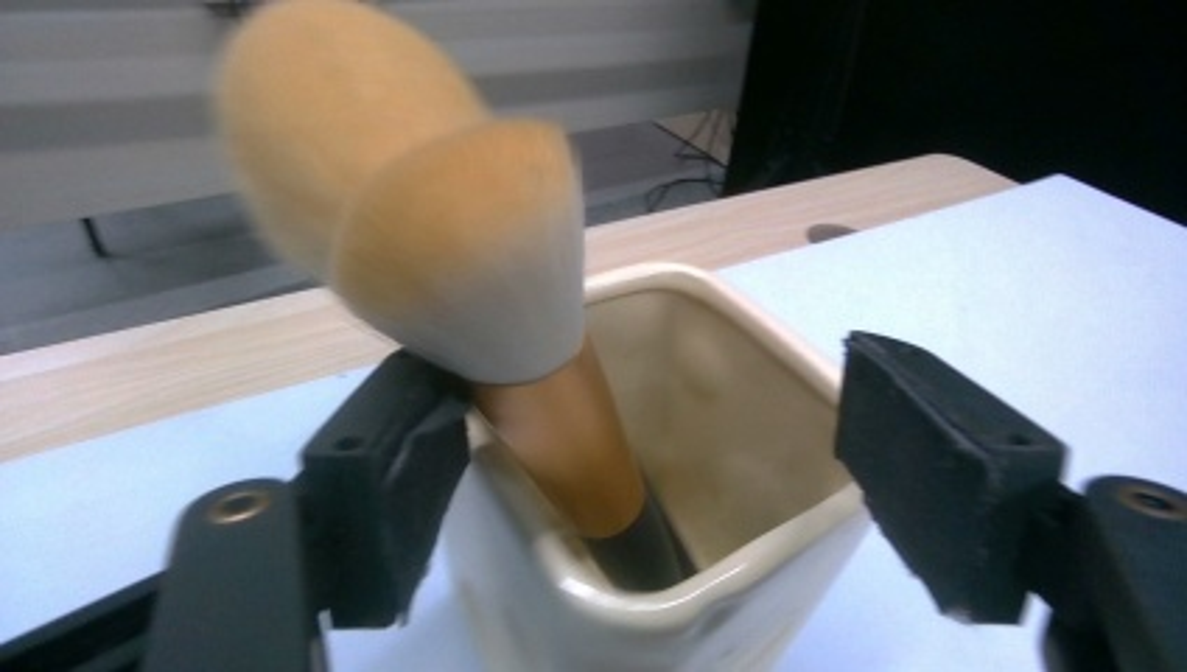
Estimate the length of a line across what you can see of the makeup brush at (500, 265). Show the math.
True size ~ 2.8 cm
Opposite edges: (415, 352), (579, 187)
Apparent size = sqrt((579 - 415)**2 + (352 - 187)**2) = 233 px
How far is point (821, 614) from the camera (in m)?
0.206
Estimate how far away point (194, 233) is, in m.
1.483
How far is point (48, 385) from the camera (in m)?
0.280
